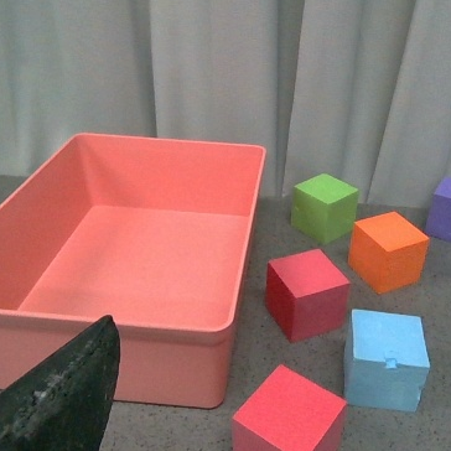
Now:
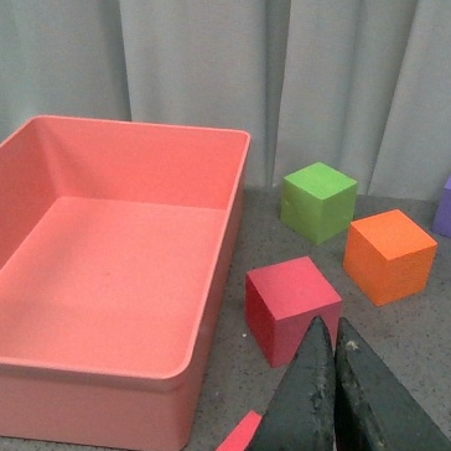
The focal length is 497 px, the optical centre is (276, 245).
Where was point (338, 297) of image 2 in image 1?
[348, 281]
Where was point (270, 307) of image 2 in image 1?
[290, 288]
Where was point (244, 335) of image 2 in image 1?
[265, 317]
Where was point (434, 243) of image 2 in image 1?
[427, 238]
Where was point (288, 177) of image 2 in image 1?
[297, 186]
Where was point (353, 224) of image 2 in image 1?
[357, 223]
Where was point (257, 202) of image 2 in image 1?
[269, 210]
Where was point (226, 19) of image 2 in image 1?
[243, 50]
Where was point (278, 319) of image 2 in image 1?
[297, 297]
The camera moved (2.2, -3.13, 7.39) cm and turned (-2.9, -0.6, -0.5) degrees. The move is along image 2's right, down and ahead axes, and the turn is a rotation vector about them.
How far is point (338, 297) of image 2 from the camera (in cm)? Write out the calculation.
Same point in image 1: (348, 281)
Lens distortion: small
Corrected for the turn = (348, 281) rotated by (2.9, 0.6, 0.5) degrees = (353, 256)
Parallax in y = 256 − 297 = -41 px
Pixels from centre = 256 − 245 = 11 px
Depth = (focal length × move down − pixels from centre × move ahead) / parallax = (497 × (-3.13) − 11 × 7.39) / (-41) = (-1555.61 − 81.29) / (-41) = -1636.9 / (-41) = 39.9 cm
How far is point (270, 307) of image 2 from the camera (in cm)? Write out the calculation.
Same point in image 1: (290, 288)
Lens distortion: small
Corrected for the turn = (290, 288) rotated by (2.9, 0.6, 0.5) degrees = (295, 263)
Parallax in y = 263 − 307 = -44 px
Pixels from centre = 263 − 245 = 18 px
Depth = (focal length × move down − pixels from centre × move ahead) / parallax = (497 × (-3.13) − 18 × 7.39) / (-44) = (-1555.61 − 133.02) / (-44) = -1688.63 / (-44) = 38.4 cm
